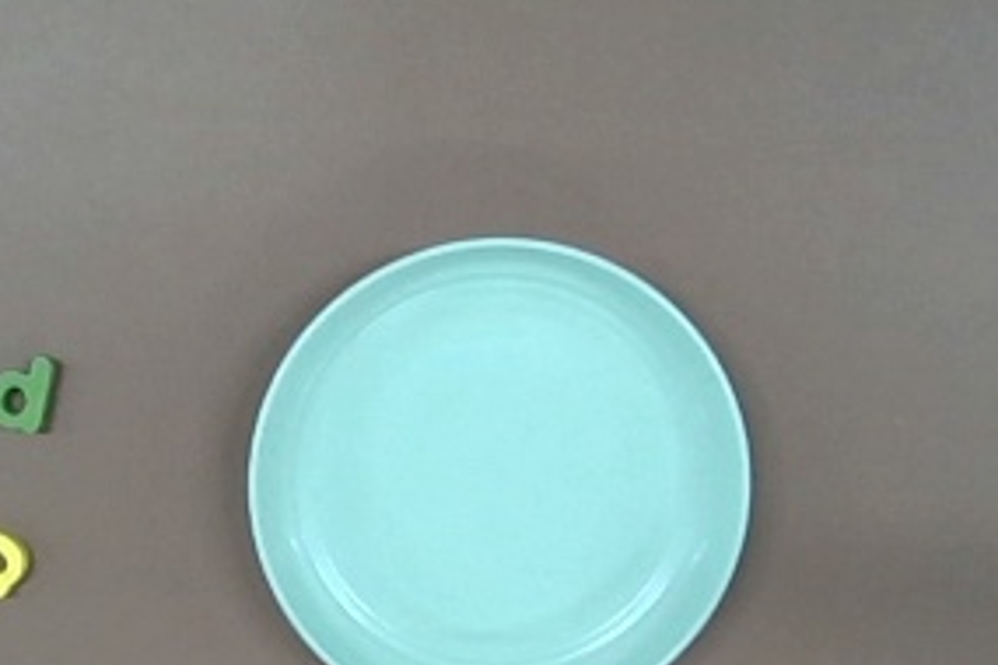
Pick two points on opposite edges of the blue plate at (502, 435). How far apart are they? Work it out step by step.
Real size ≈ 19.8 cm
Edges: (250, 484), (747, 484)
Size in the image = 747 - 250 = 497 px
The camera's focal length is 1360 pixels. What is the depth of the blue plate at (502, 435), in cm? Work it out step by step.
Depth = focal length · real size / size in the image = 1360 · 19.8 / 497 = 54.2 cm
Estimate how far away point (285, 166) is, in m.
0.544
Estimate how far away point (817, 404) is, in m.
0.554
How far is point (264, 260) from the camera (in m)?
0.551
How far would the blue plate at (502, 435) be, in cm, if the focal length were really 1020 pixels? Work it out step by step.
Depth = focal length · real size / size in the image = 1020 · 19.8 / 497 = 40.6 cm
